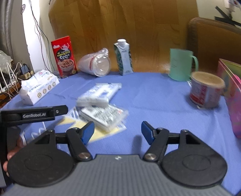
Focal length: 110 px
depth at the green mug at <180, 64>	0.290 m
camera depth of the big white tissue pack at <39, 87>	0.304 m
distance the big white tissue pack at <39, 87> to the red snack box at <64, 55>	0.193 m
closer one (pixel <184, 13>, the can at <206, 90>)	The can at <206, 90>
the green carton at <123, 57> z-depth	0.368 m
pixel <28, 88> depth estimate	0.279 m
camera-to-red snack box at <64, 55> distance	0.427 m
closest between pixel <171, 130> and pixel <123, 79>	Pixel <171, 130>
